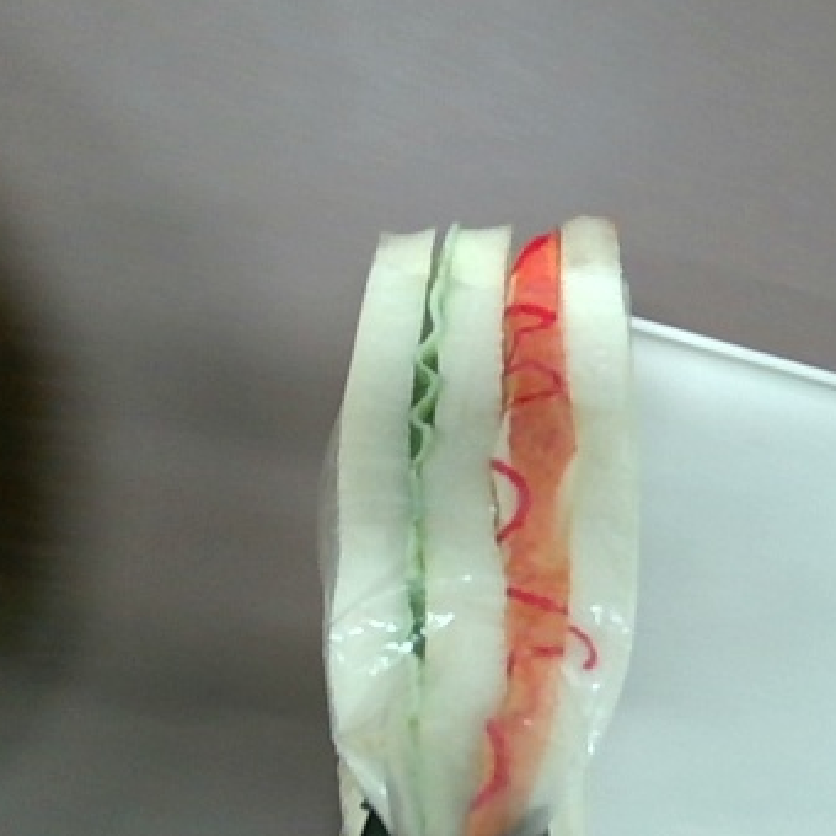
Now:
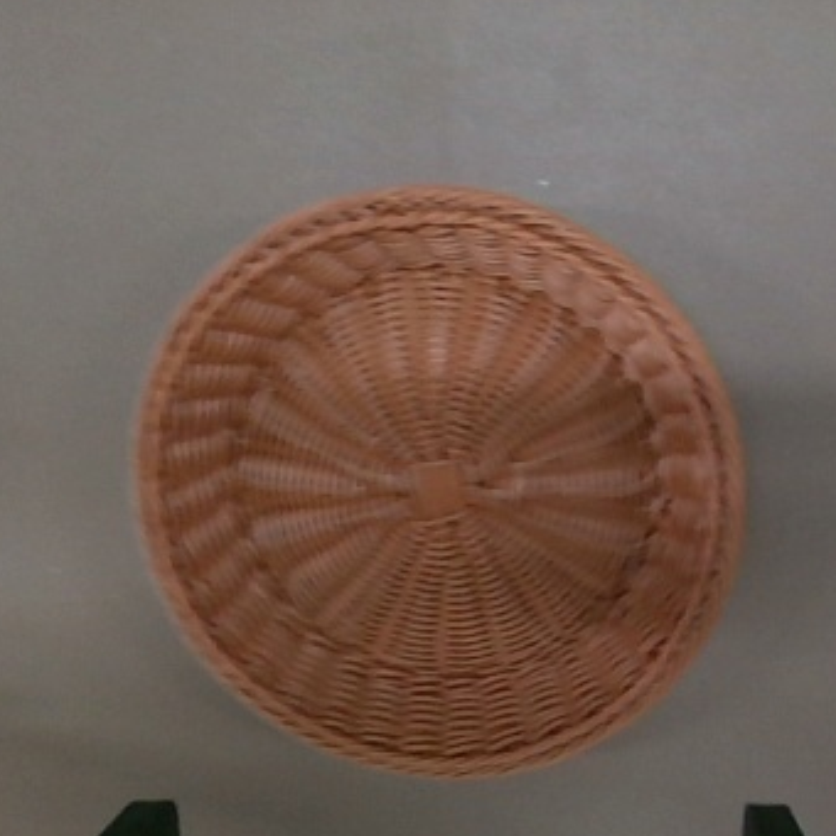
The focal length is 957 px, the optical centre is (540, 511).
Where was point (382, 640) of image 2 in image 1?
out of view
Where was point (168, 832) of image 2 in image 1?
on the gripper
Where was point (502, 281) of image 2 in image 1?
out of view
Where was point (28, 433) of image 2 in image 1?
out of view
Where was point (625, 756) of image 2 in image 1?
out of view
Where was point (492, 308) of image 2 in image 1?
out of view
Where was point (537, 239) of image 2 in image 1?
out of view
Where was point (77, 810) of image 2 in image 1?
out of view
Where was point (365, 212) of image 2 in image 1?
out of view
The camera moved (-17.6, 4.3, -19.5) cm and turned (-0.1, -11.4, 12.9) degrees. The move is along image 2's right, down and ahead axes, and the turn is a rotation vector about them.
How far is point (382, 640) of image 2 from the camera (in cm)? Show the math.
Match in image 1: out of view, so can't triangulate
Depth ≈ 52.0 cm
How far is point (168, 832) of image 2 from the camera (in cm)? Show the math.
Match in image 1: it moves with the camera, so can't triangulate
Depth ≈ 14.5 cm
